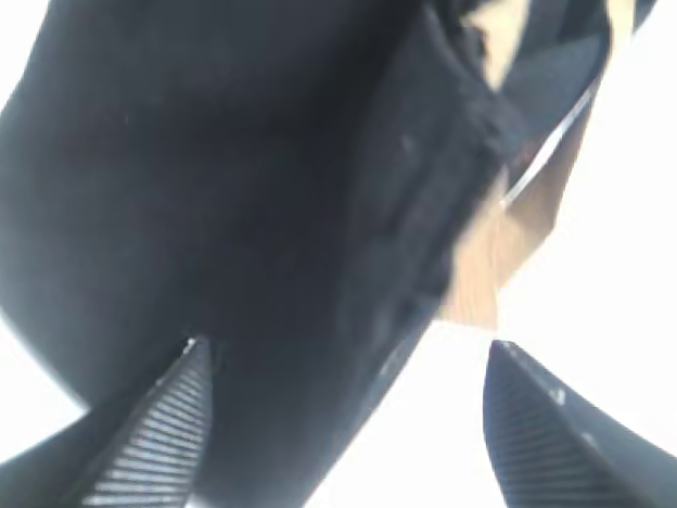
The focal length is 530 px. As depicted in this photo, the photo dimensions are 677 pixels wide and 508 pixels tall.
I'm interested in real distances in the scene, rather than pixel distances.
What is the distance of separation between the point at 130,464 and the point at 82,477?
1.2cm

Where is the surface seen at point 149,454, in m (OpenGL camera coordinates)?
(-0.031, -0.032, -0.088)

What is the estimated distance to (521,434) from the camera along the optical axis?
98mm

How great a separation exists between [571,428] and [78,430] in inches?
2.94

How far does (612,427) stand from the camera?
83 mm

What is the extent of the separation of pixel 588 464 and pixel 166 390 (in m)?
0.068

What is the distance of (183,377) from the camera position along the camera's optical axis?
0.336 feet

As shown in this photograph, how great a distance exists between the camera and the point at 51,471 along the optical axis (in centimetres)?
7.1

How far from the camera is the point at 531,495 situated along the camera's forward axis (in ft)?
0.312

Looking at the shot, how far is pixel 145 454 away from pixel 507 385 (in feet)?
0.216

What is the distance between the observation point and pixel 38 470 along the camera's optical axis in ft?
0.233

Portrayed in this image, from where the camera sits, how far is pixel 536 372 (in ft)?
0.329

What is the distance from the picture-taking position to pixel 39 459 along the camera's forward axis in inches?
2.92

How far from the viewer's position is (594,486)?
72 mm

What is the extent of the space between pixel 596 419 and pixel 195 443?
0.246 feet

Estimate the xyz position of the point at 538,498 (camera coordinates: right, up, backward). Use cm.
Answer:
(3.4, -4.1, -9.2)

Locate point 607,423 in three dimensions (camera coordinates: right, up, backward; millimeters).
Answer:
(42, -26, -84)
